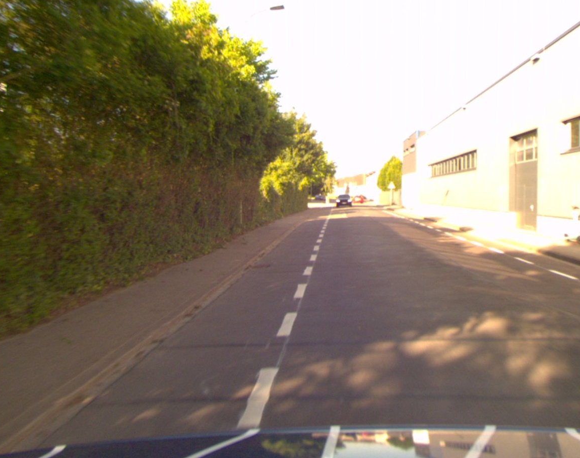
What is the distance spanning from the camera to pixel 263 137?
14148 mm

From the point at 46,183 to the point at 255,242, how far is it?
10.1m

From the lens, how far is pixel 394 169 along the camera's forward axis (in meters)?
70.0

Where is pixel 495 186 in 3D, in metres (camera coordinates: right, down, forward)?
(10.58, -2.18, 22.41)

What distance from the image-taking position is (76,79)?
4.48 metres

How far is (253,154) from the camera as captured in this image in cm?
1343

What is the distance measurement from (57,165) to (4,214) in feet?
3.27

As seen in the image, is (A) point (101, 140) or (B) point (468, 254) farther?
(B) point (468, 254)

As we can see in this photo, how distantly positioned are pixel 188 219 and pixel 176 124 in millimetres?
4315

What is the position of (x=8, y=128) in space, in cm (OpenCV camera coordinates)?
(-299, -110, 522)

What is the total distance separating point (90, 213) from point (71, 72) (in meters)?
2.69

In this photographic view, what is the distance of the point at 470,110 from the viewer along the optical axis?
1044 inches

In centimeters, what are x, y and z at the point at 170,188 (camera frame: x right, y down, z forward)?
(-254, -90, 1028)

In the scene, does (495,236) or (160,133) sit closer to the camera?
(160,133)

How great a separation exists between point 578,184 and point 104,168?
1437 centimetres

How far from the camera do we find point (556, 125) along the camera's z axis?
1564cm

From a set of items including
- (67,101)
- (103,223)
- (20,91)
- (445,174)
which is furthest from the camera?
(445,174)

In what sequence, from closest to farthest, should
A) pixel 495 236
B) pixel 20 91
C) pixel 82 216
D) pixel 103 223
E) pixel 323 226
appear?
pixel 20 91 < pixel 82 216 < pixel 103 223 < pixel 495 236 < pixel 323 226

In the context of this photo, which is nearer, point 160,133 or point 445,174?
point 160,133

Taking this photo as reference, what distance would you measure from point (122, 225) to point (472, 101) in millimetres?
23876

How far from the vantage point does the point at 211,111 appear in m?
8.07

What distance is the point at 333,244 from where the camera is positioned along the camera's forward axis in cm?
1487

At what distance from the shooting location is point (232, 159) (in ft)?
39.5
